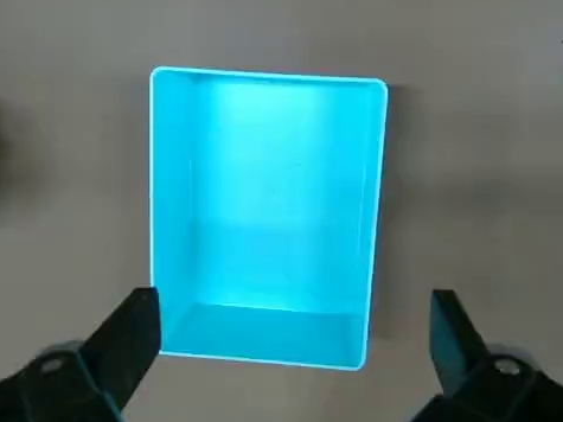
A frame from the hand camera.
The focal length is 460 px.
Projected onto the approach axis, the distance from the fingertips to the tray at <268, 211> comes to 41.8 centimeters.
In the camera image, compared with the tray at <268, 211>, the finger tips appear lower.
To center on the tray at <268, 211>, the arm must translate left.
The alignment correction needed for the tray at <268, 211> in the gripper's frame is 6.7 centimeters left and 8.4 centimeters down.
